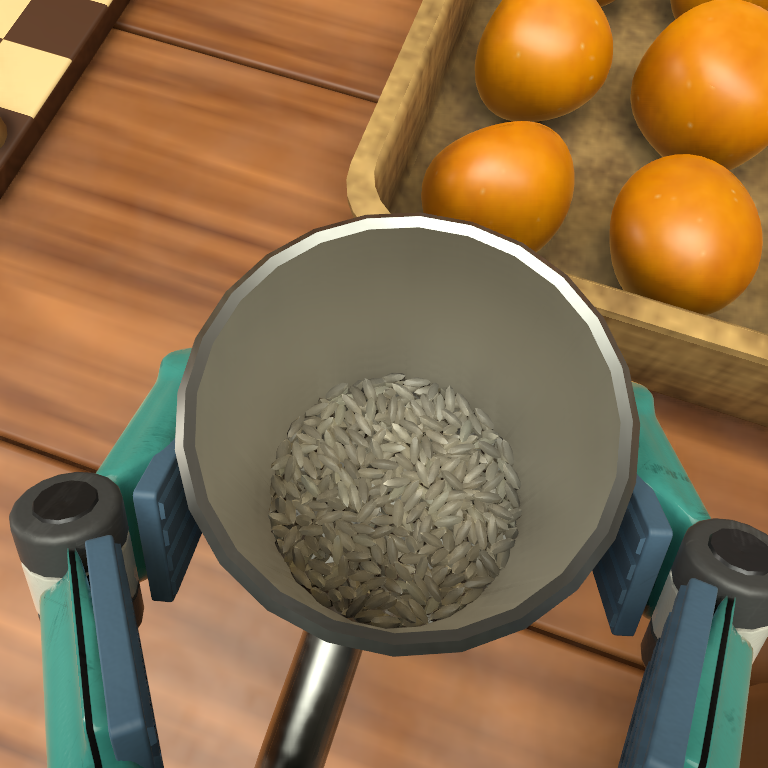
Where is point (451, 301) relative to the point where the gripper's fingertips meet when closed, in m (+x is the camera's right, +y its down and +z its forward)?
(0.010, -0.027, 0.003)

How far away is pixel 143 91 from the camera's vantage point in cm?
34.0

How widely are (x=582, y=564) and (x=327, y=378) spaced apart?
86 millimetres

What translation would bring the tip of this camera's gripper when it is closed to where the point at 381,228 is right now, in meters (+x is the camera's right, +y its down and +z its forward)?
(-0.004, -0.037, -0.018)

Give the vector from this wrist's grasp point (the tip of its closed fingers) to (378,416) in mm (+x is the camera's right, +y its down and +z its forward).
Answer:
(-5, -3, 36)

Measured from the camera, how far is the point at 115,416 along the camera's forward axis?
11.03 inches

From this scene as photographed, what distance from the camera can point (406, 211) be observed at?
307mm

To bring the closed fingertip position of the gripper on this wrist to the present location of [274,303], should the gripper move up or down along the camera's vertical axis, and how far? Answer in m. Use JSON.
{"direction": "up", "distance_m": 0.025}

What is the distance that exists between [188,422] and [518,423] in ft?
0.27

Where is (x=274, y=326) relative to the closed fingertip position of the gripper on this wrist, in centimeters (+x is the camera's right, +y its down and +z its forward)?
(-2.4, -2.1, -0.7)

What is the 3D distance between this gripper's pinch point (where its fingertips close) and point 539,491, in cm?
3.7

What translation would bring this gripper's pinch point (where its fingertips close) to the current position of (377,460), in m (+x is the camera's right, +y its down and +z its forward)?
(-0.005, 0.008, 0.032)

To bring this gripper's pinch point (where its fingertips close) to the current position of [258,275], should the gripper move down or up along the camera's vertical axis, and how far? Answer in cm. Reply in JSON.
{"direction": "up", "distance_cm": 2.9}

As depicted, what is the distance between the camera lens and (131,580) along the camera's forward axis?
0.10 m

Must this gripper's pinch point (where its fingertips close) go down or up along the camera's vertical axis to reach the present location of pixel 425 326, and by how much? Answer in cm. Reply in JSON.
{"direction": "up", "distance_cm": 2.3}

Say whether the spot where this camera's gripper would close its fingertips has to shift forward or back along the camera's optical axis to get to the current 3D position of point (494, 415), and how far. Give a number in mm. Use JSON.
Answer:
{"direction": "forward", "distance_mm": 34}

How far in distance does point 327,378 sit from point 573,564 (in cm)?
8.5

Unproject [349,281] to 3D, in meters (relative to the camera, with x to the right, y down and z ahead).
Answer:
(-0.007, -0.020, 0.131)

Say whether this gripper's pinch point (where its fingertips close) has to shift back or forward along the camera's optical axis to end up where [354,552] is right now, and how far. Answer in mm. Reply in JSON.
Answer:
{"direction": "forward", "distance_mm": 25}

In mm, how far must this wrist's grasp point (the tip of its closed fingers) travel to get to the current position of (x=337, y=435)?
36
